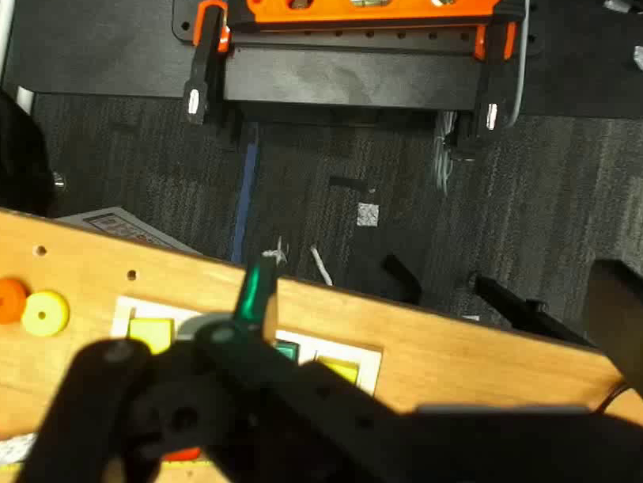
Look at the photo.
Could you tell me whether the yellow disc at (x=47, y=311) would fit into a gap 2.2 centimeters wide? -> nope
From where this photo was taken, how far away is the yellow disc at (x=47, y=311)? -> Estimated at 48.3 centimeters.
